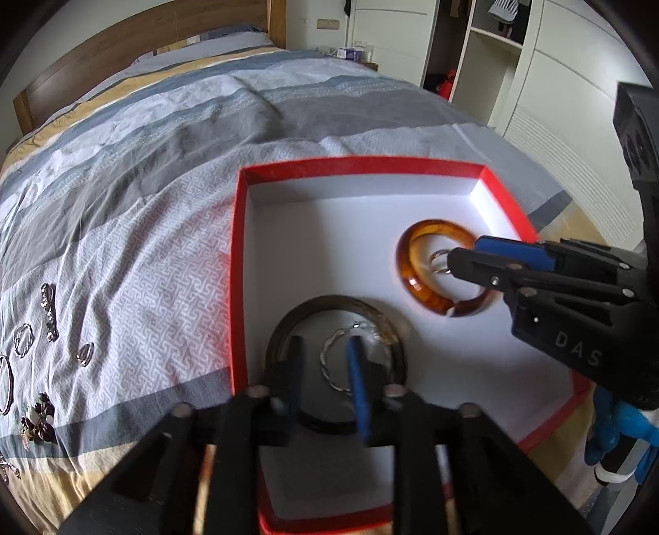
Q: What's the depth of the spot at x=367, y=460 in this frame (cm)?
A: Around 10.1 cm.
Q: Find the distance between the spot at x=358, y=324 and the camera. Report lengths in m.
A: Around 0.140 m.
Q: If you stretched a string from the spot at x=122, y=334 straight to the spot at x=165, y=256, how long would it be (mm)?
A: Around 63 mm.
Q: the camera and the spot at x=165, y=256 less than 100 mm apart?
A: No.
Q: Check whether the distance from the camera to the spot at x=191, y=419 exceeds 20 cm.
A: No.
